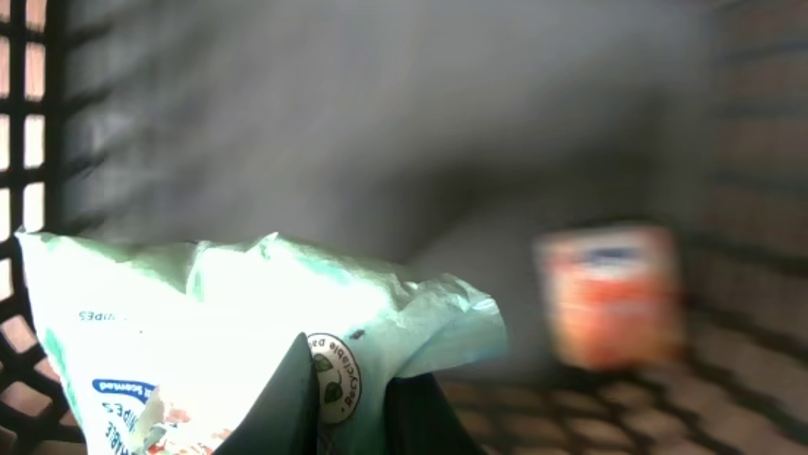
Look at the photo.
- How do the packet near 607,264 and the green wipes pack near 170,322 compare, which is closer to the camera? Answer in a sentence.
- The packet near 607,264 and the green wipes pack near 170,322 differ in depth, and the closer of them is the green wipes pack.
